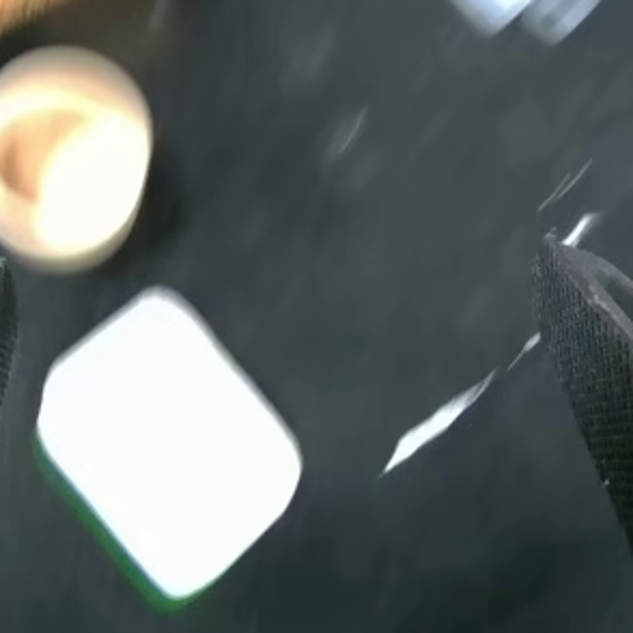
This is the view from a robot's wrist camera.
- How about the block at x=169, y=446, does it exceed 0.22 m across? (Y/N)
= N
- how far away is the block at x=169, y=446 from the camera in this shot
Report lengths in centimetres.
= 23.6
